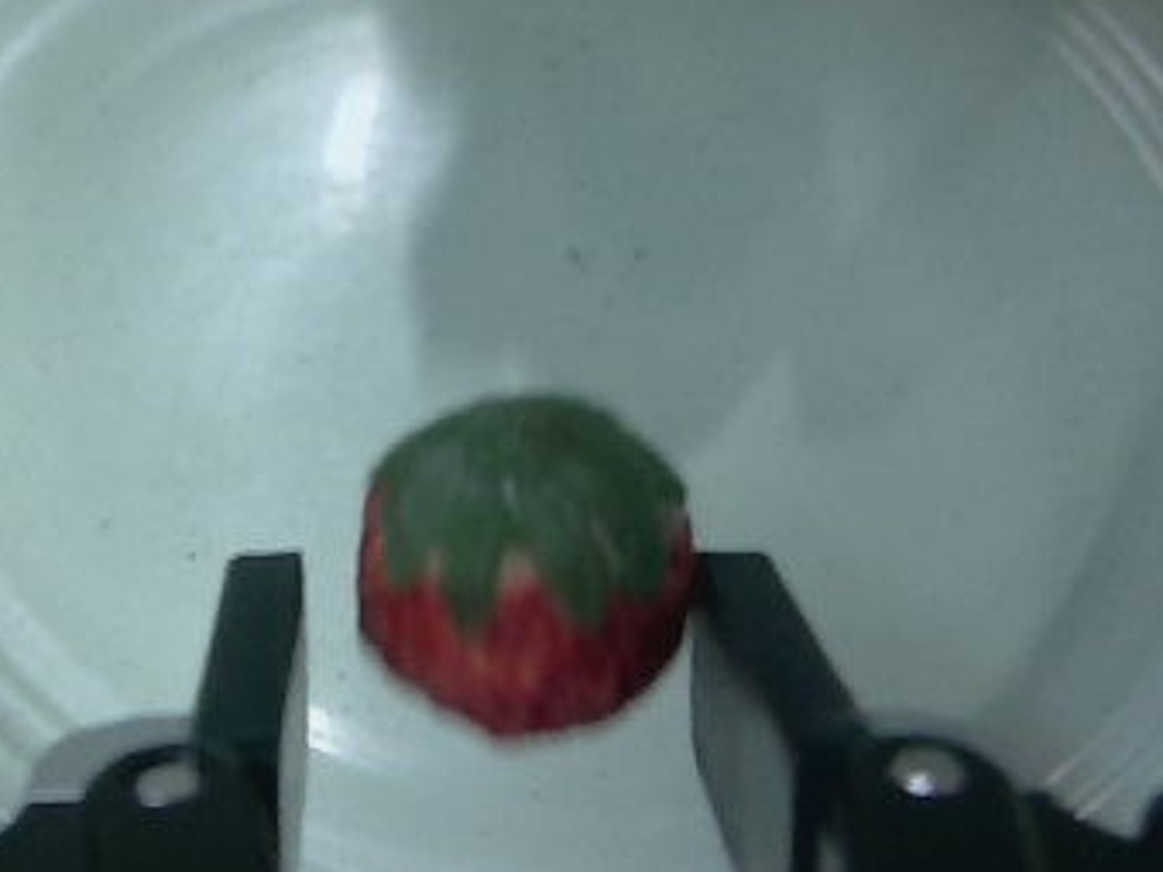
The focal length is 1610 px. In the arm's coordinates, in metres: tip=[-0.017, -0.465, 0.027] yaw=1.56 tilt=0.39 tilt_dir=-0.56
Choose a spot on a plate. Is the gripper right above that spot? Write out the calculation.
Plate: pixel (279, 22)
Going straight down, the gripper lands at: (537, 492)
Error right in the image ~ -0.027 m
Error up in the image ~ 0.055 m
Image right, in the arm's axes = (cos(yaw), sin(yaw)) = (cos(1.56), sin(1.56)) = (0.011, 1.000)
Image up, in the arm's axes = (-sin(yaw), cos(yaw)) = (-1.000, 0.011)
Move = error right * image right + error up * image up = -0.027 * (0.011, 1.000) + 0.055 * (-1.000, 0.011) = (-0.055, -0.026) m
Goal = tip + move = (-0.017, -0.465) + (-0.055, -0.026) = (-0.072, -0.491) m
Length of the move = sqrt((-0.055)**2 + (-0.026)**2) = 0.061 m
Lined up (within 0.02 m)? 0.061 >= 0.02, so no
